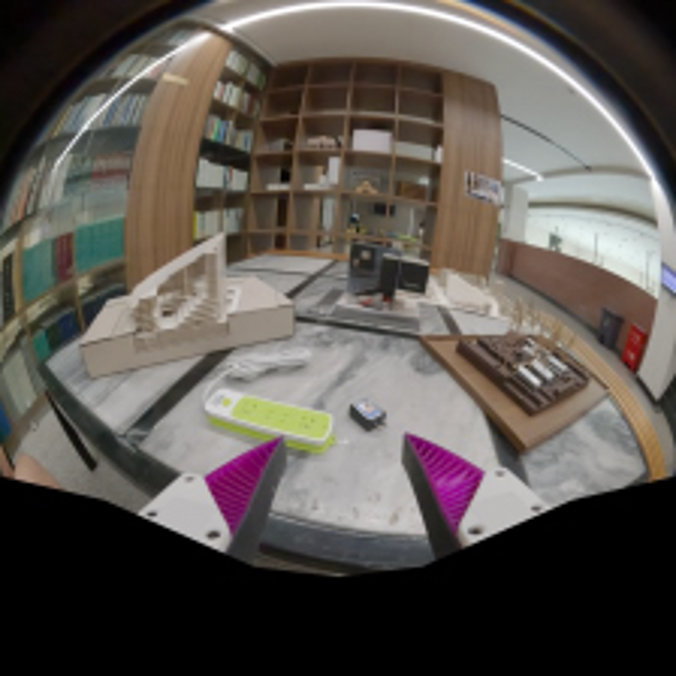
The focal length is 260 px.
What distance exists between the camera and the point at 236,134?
79.96 inches

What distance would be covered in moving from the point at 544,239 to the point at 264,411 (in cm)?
820.6

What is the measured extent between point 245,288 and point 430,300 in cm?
77.0

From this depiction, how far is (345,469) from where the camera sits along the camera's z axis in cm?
32.2

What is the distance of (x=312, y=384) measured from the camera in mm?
495

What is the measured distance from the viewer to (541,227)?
5293 mm

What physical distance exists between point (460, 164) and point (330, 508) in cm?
310.3

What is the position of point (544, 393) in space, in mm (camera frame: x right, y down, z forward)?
(459, 126, 440)

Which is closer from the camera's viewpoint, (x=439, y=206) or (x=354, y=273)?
(x=354, y=273)

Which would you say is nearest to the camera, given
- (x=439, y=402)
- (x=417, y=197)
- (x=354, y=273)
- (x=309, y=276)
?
(x=439, y=402)

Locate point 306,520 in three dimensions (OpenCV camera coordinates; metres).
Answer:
(-0.037, 0.208, 0.245)

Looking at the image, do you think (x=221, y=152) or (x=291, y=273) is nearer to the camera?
(x=291, y=273)

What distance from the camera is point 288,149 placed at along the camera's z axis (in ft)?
10.378

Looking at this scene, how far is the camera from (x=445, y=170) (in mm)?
2234

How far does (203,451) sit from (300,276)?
1.085 meters

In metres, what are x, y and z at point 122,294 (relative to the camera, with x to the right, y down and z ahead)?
(-1.490, -0.297, 1.329)

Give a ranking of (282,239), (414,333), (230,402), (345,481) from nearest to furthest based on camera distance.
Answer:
1. (345,481)
2. (230,402)
3. (414,333)
4. (282,239)

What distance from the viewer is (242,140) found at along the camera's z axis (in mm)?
2176

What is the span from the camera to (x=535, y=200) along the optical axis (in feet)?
16.834

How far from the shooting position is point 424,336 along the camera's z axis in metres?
0.703

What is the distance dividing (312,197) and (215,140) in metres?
1.579

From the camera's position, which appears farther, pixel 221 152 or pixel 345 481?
pixel 221 152

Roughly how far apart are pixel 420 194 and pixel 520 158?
4433 mm
